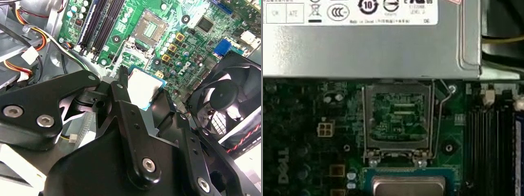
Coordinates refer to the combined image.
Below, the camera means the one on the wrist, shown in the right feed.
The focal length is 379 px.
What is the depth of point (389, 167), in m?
0.27
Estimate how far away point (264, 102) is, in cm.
27.7
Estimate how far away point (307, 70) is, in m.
0.14
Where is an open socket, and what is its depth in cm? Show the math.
Pixel: (397, 117)
Edges: (364, 115), (431, 118)
Size in pixels = √((431 − 364)² + (118 − 115)²) = 67 px
True size ≈ 4.9 cm
Depth = focal length × true size / size in pixels = 379 × 4.9 / 67 = 27.7 cm
